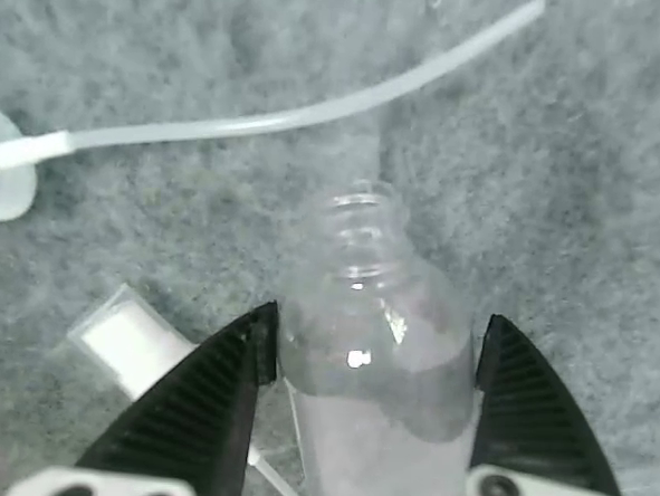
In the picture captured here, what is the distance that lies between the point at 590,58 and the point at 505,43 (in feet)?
0.062

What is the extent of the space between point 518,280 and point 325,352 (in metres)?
0.054

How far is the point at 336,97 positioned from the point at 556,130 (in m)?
0.050

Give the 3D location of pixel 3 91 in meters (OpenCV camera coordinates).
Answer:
(-0.068, -0.033, 0.106)

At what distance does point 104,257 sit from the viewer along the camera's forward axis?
0.403ft

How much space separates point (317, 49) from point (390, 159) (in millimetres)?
28

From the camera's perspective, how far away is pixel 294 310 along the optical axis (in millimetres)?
118

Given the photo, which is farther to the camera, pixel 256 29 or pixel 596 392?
pixel 596 392

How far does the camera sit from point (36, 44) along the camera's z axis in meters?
0.102

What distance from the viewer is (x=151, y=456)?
0.085 m

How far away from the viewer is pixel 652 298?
0.434ft

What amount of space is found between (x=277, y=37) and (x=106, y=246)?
0.208 ft

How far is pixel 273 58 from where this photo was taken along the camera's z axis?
0.342 ft

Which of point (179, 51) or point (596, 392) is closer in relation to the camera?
point (179, 51)

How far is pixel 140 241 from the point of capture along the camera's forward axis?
0.398 ft

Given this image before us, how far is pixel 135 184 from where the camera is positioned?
0.115 meters

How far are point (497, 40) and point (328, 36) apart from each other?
3.5cm

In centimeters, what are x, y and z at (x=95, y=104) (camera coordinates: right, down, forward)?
(-5.0, -3.1, 10.7)

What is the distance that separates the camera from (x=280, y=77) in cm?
10.6

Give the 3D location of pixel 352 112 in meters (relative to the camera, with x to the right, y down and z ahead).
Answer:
(0.005, -0.030, 0.109)
